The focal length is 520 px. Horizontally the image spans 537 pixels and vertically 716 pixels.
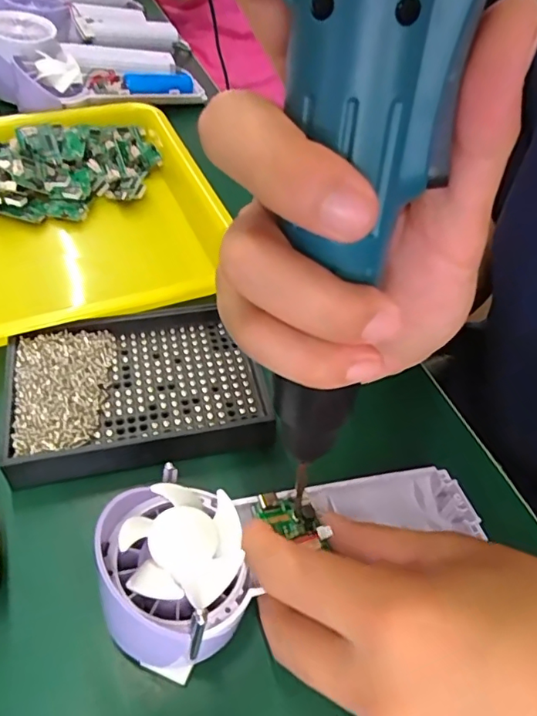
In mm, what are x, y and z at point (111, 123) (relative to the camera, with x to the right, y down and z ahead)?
(-136, -202, 450)

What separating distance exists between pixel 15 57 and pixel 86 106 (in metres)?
0.065

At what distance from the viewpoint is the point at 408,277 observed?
0.521 feet

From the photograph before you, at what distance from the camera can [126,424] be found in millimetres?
274

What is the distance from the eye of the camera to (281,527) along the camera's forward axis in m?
0.232

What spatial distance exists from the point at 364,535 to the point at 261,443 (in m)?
0.087

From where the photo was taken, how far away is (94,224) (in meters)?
0.389

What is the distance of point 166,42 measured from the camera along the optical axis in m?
0.578

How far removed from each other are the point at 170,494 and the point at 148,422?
69 millimetres

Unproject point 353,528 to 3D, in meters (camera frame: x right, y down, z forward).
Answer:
(0.036, 0.071, 0.219)

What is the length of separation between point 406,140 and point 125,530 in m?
0.166

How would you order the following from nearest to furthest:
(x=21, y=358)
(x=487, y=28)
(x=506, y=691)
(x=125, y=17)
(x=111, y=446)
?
(x=487, y=28) < (x=506, y=691) < (x=111, y=446) < (x=21, y=358) < (x=125, y=17)

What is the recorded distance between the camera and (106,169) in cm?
40.3

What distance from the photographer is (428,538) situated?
0.672ft

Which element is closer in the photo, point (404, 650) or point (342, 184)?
point (342, 184)

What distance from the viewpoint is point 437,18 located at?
11.3 cm

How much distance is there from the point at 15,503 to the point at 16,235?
0.676 feet

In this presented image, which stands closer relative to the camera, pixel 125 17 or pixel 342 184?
pixel 342 184

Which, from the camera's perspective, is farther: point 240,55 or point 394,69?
point 240,55

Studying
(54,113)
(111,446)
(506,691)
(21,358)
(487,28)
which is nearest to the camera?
(487,28)

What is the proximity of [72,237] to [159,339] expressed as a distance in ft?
0.413

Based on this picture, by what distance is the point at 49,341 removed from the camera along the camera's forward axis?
295mm

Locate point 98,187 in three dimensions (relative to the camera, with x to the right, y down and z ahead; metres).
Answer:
(-0.132, -0.131, 0.402)
